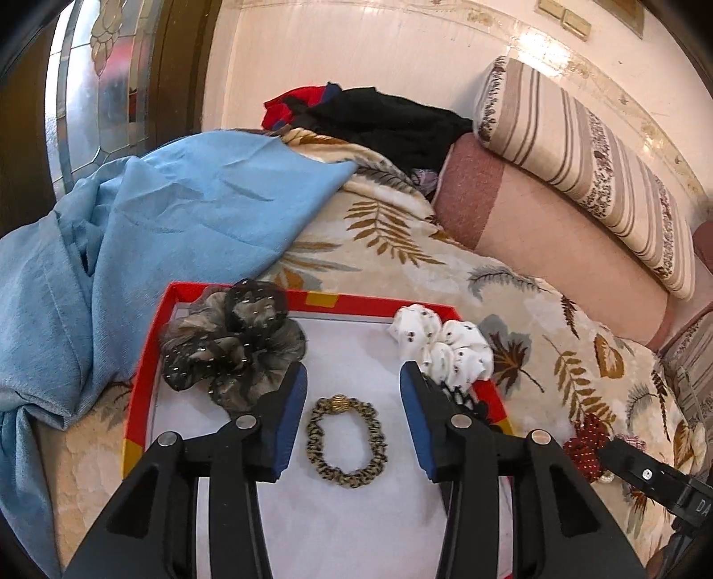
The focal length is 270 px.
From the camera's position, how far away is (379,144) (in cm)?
49.6

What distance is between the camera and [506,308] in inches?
13.49

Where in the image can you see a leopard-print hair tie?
(346,442)

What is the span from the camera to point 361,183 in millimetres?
426

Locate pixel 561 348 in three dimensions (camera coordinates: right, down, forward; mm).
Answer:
(304, 73, 316)

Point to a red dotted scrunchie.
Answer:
(588, 446)

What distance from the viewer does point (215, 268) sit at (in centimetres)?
23.2

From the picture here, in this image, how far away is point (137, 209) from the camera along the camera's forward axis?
0.738ft

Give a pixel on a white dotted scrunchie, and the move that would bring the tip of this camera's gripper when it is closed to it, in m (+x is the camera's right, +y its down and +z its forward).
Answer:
(441, 348), offset (0.070, 0.005, 0.079)

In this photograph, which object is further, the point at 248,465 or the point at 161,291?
the point at 161,291

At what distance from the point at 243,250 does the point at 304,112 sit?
0.48m

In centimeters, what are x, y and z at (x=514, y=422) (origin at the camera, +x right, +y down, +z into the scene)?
(15.3, 11.9, 21.1)

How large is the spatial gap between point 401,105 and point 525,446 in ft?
2.25

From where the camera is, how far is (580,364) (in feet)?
0.99

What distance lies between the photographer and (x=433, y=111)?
526 millimetres

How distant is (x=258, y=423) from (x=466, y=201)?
0.51 metres

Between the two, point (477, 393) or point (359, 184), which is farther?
point (359, 184)

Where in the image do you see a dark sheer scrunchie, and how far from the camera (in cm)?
[227, 348], 13.9 cm

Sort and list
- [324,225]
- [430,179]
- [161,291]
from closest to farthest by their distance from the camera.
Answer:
[161,291] < [324,225] < [430,179]

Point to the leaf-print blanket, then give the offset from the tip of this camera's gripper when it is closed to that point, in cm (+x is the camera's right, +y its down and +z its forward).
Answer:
[535,312], offset (28.3, -1.3, 23.2)

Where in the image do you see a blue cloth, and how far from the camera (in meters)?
(147,232), 0.222 meters

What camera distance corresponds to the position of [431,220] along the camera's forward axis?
46.9 centimetres

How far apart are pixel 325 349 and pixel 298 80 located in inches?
33.48
